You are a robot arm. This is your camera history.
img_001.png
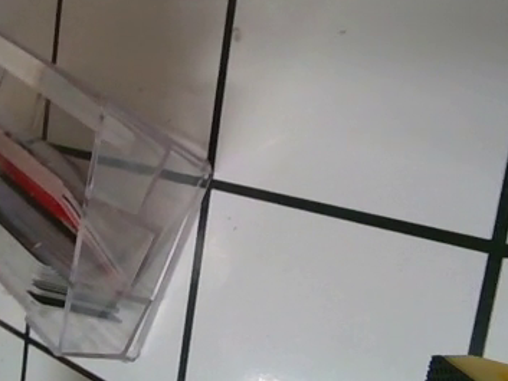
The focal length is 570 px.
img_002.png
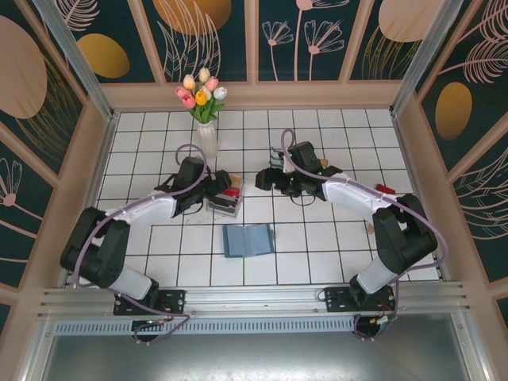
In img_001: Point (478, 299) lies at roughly 17.0 cm from the camera.
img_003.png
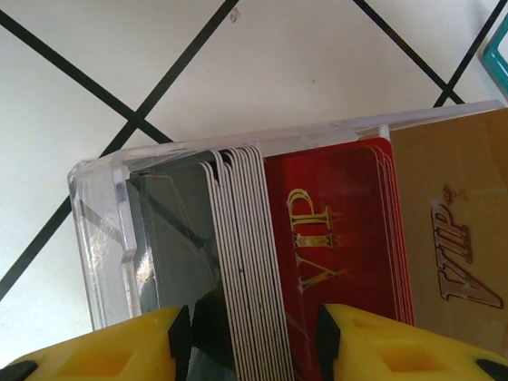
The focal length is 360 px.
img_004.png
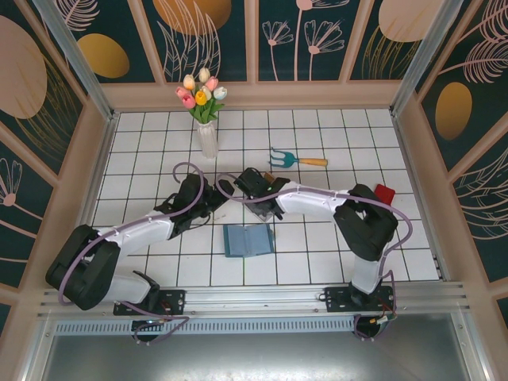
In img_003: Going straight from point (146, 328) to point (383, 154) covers 6.8 cm.
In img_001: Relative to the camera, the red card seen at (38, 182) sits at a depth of 19.4 cm.
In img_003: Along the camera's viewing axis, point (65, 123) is 12.1 cm out.
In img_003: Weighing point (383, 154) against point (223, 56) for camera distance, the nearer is point (383, 154).
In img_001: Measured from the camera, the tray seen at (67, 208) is 18.8 cm away.
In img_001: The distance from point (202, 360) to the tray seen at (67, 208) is 8.1 cm.
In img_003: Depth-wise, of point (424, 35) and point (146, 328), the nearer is point (146, 328).
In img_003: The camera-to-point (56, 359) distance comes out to 6.5 cm.
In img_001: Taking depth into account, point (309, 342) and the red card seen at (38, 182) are 11.0 cm apart.
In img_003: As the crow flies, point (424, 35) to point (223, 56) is 9.7 cm.
